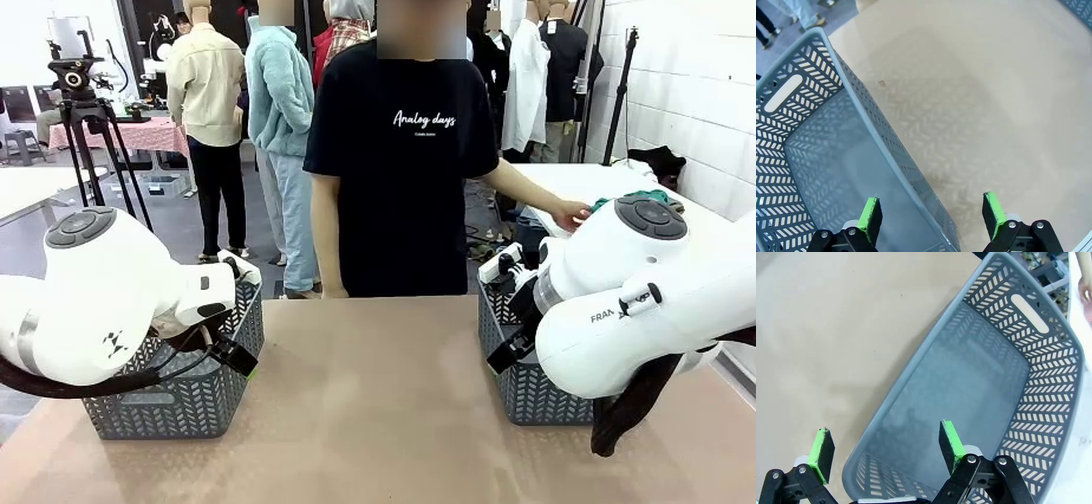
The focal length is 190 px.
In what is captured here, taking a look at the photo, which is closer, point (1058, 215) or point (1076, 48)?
point (1058, 215)

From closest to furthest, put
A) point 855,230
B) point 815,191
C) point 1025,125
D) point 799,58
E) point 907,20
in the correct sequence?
point 855,230 < point 799,58 < point 1025,125 < point 815,191 < point 907,20

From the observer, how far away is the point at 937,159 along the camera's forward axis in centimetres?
24.3

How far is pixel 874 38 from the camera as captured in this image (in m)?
0.305

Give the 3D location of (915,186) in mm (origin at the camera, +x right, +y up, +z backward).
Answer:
(-6, -46, -141)

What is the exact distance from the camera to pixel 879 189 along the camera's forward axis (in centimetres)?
24.7

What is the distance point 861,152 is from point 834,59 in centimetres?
14.5

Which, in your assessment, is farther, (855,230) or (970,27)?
(970,27)

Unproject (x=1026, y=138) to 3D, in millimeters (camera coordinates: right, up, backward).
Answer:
(138, -17, -229)

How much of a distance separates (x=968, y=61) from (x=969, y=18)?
0.091 meters

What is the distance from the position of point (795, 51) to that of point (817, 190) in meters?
0.211

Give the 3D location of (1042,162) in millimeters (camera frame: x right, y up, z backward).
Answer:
(160, -49, -218)

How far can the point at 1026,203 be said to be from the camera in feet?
0.689

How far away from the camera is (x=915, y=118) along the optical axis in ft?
0.854

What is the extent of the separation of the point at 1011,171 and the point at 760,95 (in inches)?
13.91

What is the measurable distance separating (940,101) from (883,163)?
0.380 ft

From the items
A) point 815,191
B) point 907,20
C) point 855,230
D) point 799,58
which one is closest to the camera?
point 855,230

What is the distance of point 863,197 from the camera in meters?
0.249

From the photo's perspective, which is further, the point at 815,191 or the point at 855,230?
the point at 815,191

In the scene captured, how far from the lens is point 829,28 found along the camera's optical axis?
1521 millimetres

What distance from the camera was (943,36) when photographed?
283 mm

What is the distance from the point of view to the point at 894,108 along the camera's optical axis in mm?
268

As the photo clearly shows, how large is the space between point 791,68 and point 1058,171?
1.255ft
